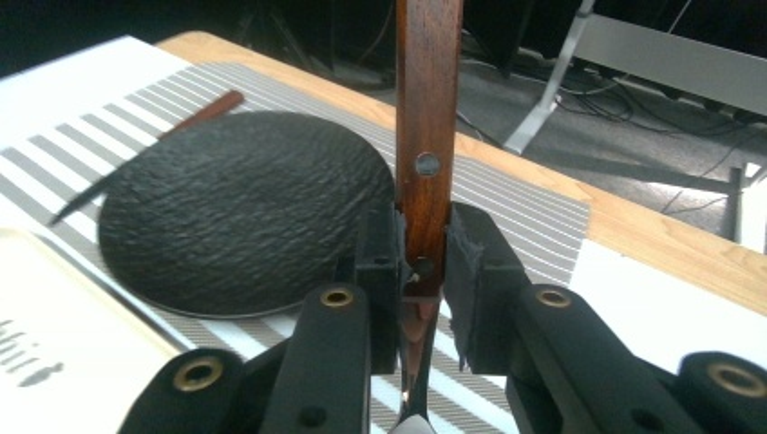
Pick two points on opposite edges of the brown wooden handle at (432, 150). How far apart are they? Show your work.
True size ≈ 1.2 cm
Edge pixels: (397, 150), (453, 150)
Size in the image = 453 − 397 = 56 px
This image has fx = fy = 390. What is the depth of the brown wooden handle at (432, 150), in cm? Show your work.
Distance = focal length × true size / size in the image = 390 × 1.2 / 56 = 8.4 cm
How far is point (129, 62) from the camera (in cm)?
45.0
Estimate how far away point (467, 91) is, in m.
1.716
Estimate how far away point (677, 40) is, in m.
1.252
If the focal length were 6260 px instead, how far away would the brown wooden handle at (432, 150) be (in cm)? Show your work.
Distance = focal length × true size / size in the image = 6260 × 1.2 / 56 = 134.1 cm
